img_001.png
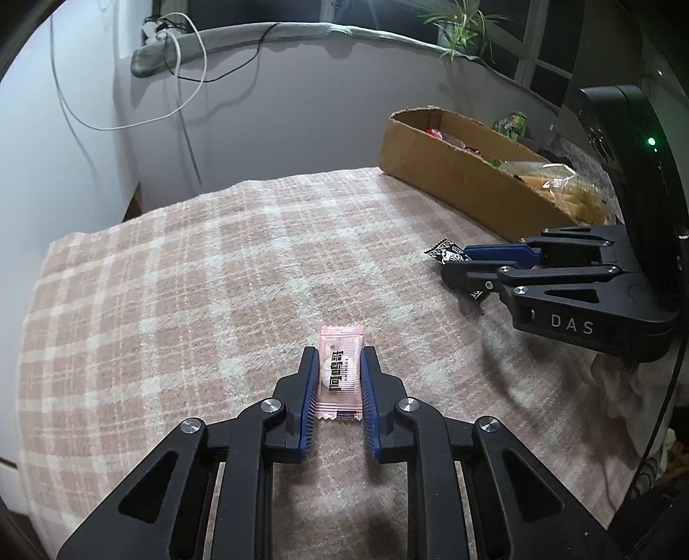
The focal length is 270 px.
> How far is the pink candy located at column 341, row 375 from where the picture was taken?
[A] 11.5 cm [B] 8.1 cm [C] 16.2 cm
[A]
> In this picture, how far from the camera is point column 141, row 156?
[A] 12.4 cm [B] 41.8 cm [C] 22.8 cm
[B]
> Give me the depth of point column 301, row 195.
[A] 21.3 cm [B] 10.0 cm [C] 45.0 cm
[A]
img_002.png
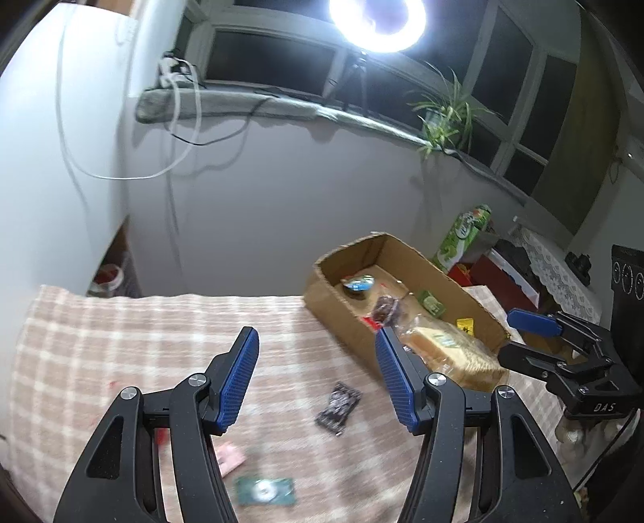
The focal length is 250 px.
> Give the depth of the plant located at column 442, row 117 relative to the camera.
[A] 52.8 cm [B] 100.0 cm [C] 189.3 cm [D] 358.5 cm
[A]
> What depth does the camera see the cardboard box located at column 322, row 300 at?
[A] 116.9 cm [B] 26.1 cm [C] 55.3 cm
[B]
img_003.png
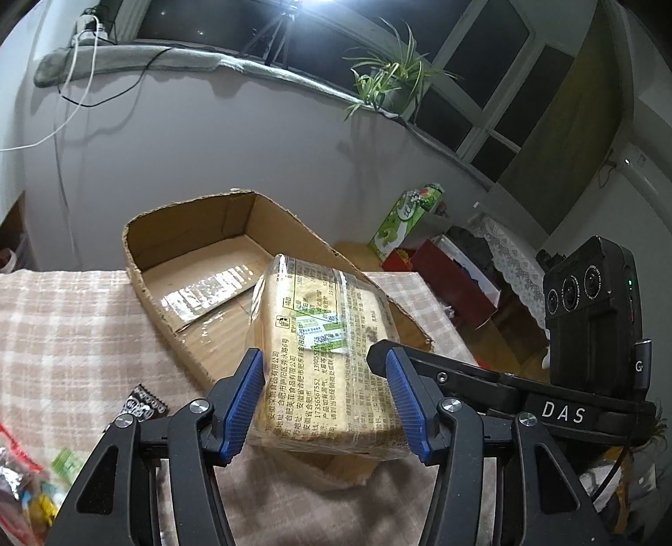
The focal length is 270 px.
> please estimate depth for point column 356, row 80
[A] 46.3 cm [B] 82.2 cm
[A]
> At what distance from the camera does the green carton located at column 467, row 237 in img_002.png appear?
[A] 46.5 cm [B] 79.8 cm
[B]
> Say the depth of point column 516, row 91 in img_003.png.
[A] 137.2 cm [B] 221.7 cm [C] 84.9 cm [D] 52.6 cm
[A]
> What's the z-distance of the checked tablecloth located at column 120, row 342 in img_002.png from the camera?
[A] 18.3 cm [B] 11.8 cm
[A]
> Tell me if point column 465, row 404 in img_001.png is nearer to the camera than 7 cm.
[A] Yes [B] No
[B]
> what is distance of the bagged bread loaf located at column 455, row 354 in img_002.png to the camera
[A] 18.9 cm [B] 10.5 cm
[A]
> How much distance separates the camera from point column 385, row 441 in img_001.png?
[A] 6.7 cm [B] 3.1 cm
[A]
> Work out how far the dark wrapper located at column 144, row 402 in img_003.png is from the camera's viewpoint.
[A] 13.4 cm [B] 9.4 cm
[A]
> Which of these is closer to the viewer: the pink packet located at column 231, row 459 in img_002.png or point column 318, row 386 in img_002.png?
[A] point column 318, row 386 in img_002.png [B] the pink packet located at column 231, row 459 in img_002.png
[B]
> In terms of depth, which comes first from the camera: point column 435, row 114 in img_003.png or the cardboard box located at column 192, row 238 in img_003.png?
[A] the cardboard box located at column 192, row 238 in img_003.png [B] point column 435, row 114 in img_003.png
[A]
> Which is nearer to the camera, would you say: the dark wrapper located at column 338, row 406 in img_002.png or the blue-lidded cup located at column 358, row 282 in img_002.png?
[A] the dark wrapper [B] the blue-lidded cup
[A]
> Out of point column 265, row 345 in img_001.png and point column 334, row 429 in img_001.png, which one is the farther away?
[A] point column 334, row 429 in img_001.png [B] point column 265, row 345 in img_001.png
[B]
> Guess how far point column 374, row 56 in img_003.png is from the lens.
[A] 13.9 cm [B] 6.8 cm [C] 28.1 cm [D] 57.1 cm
[D]
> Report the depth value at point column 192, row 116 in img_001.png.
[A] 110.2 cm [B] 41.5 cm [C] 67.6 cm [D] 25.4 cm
[B]
